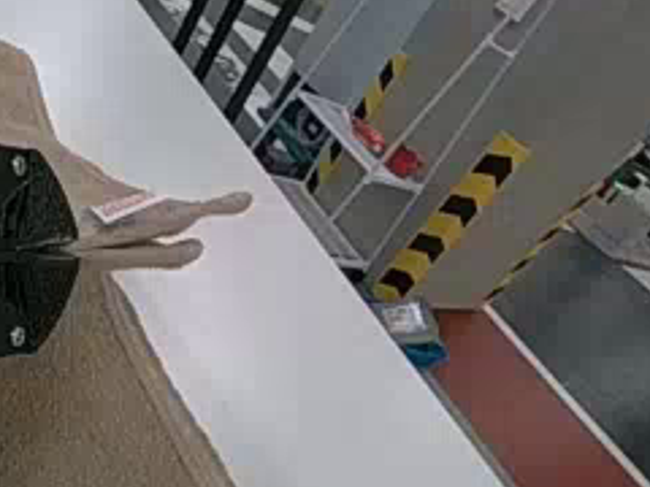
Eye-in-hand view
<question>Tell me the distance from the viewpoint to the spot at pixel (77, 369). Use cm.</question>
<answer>25.8 centimeters.</answer>
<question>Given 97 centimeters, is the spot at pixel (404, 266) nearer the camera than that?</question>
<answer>No.</answer>
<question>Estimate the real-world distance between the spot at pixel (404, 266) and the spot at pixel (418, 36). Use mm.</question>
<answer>919 millimeters.</answer>
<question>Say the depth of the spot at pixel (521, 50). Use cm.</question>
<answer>204.2 centimeters.</answer>
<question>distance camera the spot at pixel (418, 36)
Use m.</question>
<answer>2.381 meters.</answer>
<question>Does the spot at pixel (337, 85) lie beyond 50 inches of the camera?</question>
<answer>Yes.</answer>
